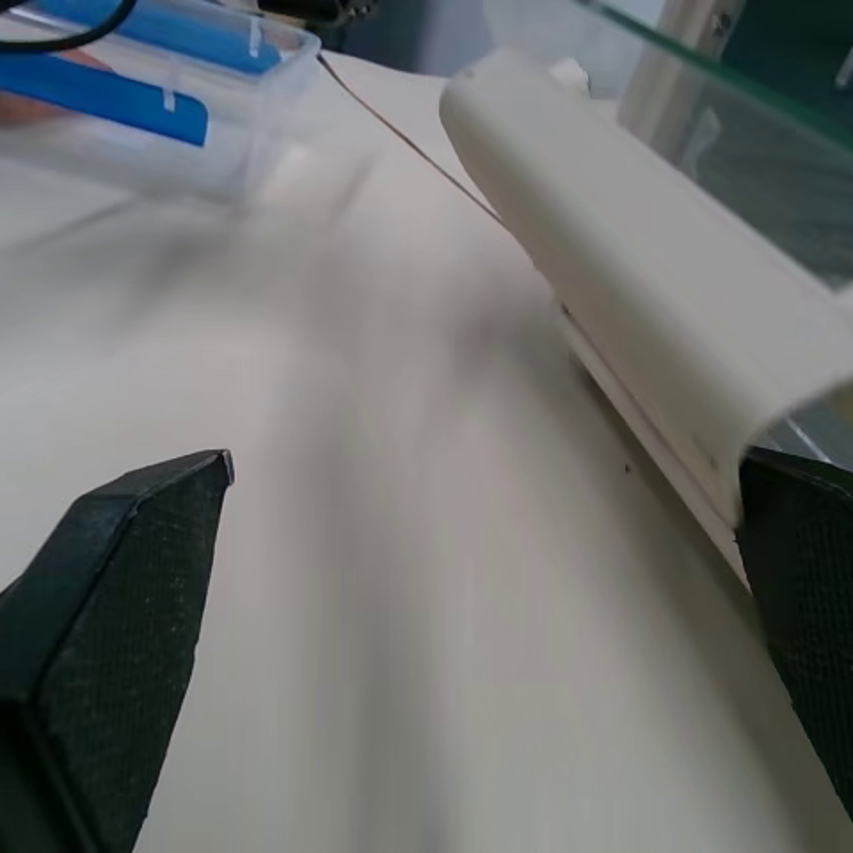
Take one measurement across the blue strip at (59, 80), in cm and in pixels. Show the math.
Actual span ≈ 1.9 cm
Edges: (53, 103), (65, 61)
Span in the image = √((65 - 53)² + (103 - 61)²) = 44 px
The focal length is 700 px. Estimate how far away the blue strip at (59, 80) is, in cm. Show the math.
Depth = focal length × actual span / span in the image = 700 × 1.9 / 44 = 30.2 cm
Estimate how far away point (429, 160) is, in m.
0.502
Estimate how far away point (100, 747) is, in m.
0.061
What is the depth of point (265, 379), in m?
0.266
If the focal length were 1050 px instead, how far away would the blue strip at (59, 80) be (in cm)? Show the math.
Depth = focal length × actual span / span in the image = 1050 × 1.9 / 44 = 45.3 cm
